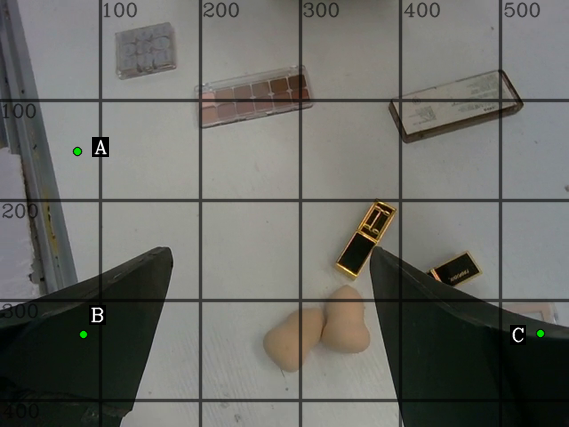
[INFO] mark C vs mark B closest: mark C
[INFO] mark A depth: 39.2 cm
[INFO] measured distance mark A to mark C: 44.4 cm
